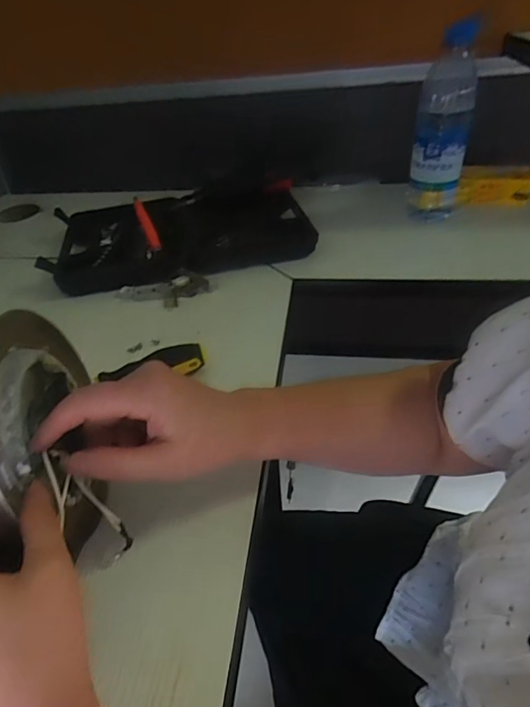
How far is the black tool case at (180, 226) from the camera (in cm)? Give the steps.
Edges: (35, 262), (311, 224)
True span ≈ 38.7 cm
Span in pixels = √((311 - 35)² + (262 - 224)²) = 279 px
Focal length ≈ 460 px
Distance = focal length · true span / span in pixels = 460 · 38.7 / 279 = 63.8 cm
